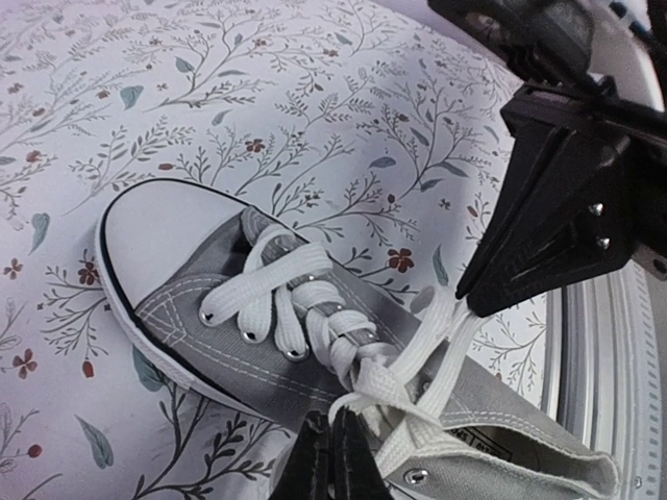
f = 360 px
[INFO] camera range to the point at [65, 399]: 12 centimetres.
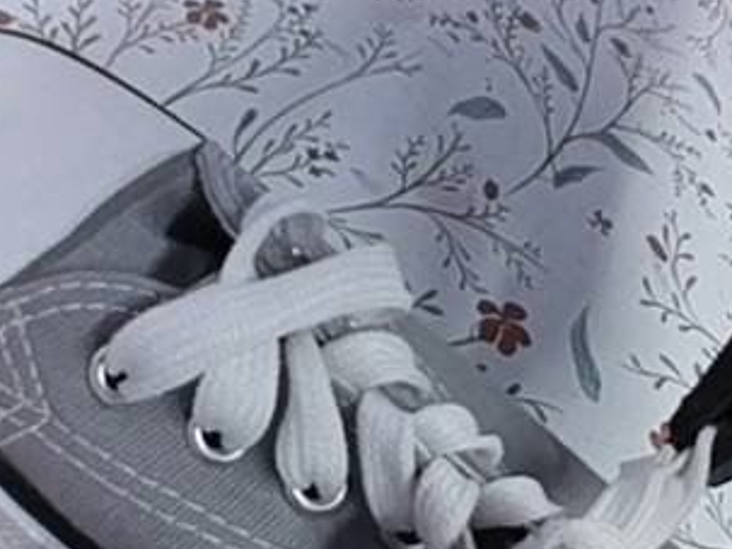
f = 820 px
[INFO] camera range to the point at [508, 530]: 11 centimetres.
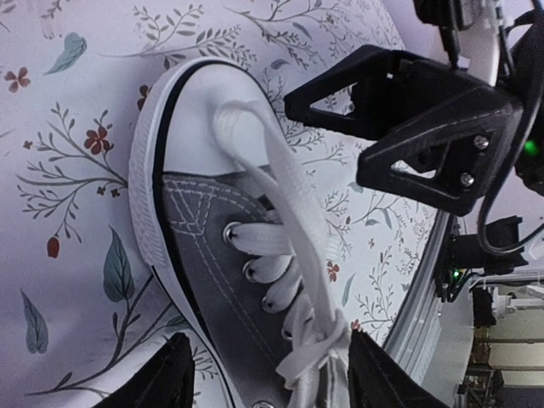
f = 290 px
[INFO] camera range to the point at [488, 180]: 12 centimetres.
